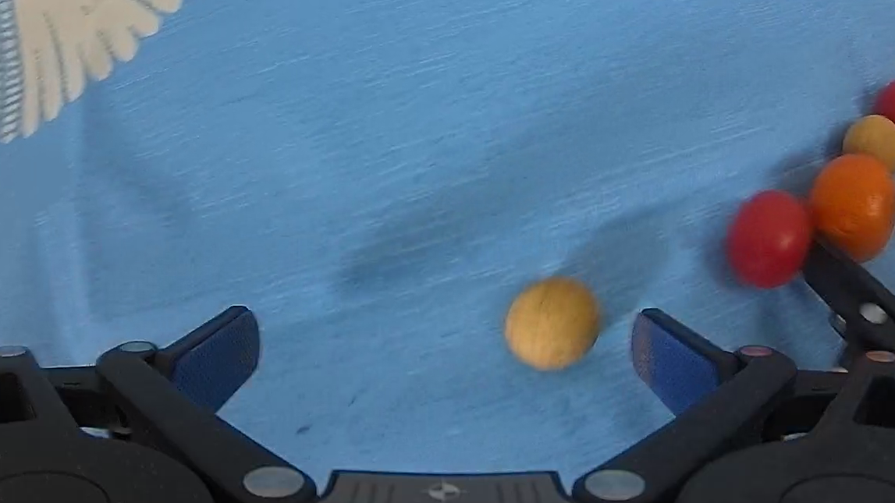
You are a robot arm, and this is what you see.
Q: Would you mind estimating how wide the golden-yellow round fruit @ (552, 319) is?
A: about 0.026 m
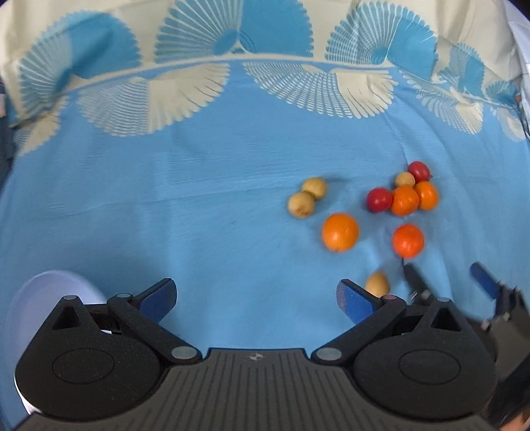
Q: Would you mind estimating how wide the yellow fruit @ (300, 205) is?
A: about 0.026 m
